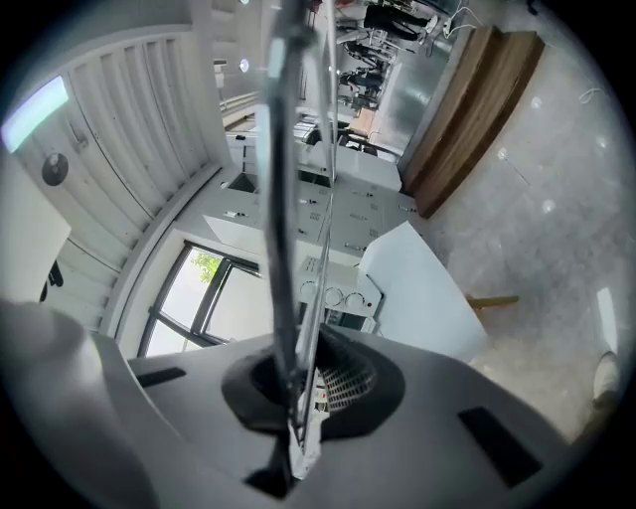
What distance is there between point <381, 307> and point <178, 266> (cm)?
about 211.3 cm
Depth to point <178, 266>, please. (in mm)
about 1419 mm
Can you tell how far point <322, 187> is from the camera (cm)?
about 122.2 cm
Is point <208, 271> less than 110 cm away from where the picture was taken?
no
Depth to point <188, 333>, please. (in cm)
about 107.3 cm
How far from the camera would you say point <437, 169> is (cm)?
about 100.5 cm
